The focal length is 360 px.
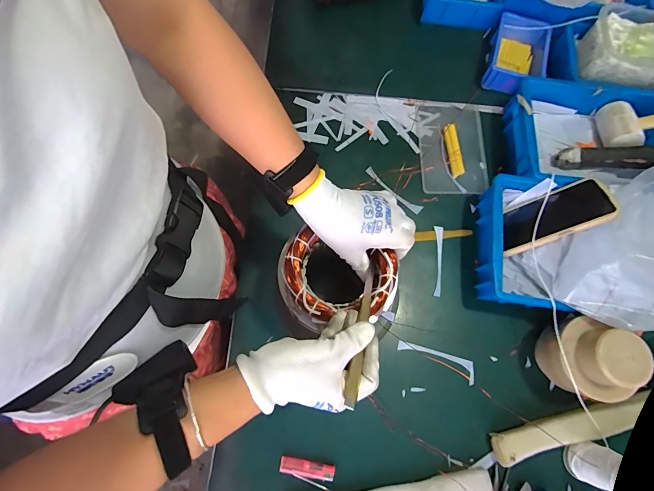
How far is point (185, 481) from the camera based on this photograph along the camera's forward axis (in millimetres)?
1173

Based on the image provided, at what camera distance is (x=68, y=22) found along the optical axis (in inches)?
6.70

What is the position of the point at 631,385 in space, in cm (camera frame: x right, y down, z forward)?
(37.8, 17.3, 45.7)

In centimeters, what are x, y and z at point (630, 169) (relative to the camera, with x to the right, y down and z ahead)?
(49.7, -12.5, 59.7)

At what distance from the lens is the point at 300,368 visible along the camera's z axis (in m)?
0.317

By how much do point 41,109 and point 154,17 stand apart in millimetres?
149

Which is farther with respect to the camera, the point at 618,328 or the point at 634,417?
the point at 634,417

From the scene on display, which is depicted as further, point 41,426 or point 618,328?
point 618,328

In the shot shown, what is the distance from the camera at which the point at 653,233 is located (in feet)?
1.753

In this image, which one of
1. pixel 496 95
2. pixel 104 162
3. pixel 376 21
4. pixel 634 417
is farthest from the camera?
pixel 376 21

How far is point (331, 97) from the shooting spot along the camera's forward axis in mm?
683

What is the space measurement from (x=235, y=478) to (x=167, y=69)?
0.529 metres

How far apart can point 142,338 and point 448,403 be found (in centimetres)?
45.4

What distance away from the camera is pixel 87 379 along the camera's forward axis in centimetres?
29.5

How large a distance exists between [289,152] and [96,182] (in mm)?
207

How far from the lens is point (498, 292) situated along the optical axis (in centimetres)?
52.3

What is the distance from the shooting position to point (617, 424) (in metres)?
0.546

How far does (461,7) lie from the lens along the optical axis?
0.703 meters

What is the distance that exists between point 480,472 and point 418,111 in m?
0.605

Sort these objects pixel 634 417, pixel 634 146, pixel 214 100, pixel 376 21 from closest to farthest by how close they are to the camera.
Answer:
pixel 214 100, pixel 634 417, pixel 634 146, pixel 376 21

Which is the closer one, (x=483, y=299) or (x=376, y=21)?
(x=483, y=299)

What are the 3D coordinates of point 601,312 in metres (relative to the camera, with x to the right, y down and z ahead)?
(0.372, 0.091, 0.497)

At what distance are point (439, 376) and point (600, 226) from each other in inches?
12.29
